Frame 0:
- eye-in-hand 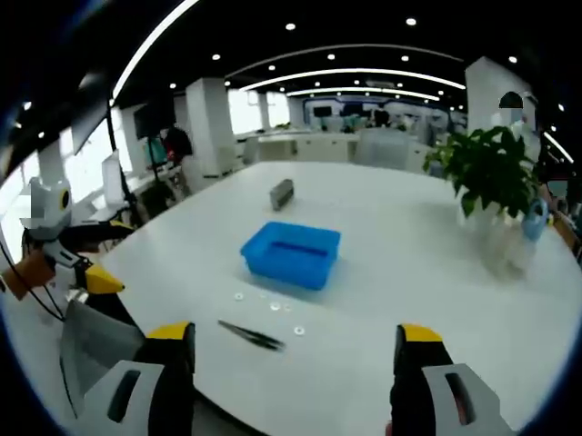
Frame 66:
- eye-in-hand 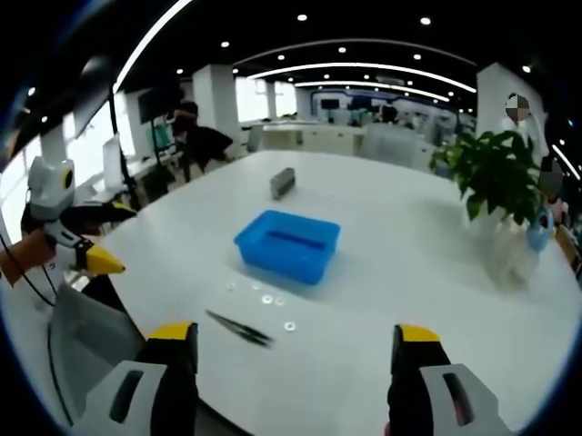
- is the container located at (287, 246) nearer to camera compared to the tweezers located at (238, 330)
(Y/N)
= N
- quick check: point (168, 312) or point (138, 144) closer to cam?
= point (168, 312)
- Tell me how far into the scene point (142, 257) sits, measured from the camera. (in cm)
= 38.0
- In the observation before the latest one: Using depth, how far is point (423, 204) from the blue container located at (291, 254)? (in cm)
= 52.9
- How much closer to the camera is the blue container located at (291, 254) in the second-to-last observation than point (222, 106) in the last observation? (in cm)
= 267.5
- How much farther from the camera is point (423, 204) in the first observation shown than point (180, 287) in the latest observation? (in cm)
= 27.0
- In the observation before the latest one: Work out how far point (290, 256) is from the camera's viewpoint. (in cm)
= 41.5
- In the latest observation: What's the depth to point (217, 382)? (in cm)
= 17.7
